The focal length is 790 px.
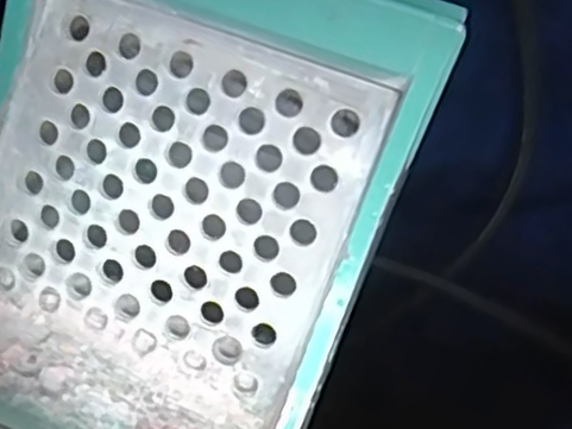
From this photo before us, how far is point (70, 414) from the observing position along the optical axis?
0.445 ft

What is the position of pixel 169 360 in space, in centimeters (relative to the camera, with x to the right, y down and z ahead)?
(-2.1, 2.7, 14.3)

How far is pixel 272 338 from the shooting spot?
14.0cm

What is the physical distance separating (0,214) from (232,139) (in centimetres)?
4.6

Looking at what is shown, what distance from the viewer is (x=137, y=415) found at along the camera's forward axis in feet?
0.451

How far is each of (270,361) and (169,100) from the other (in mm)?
49

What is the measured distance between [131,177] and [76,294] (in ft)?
0.081

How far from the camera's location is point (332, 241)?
0.136 meters

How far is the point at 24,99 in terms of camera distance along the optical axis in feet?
0.453

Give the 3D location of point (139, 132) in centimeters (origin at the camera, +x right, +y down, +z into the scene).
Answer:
(-2.6, -1.4, 13.7)

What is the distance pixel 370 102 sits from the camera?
13.1 centimetres

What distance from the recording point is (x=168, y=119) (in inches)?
5.35

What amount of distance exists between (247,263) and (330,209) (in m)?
0.017

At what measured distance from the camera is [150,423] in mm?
137

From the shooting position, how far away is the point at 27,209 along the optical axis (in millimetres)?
142

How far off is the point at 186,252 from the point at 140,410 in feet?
0.095

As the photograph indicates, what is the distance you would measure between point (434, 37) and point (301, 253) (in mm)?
42

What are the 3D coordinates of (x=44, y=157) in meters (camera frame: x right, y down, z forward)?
(-0.044, -0.010, 0.140)
